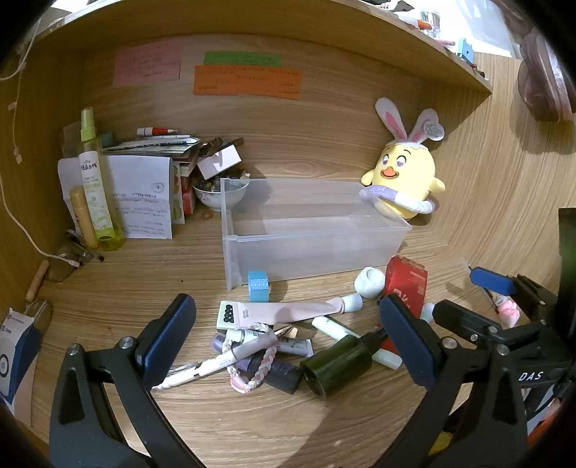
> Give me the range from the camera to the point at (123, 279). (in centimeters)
roughly 23.3 cm
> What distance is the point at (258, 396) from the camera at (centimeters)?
roughly 15.4 cm
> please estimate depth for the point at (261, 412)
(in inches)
roughly 5.6 in
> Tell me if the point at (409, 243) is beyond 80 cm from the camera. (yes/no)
no
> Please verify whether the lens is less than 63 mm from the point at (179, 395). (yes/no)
no
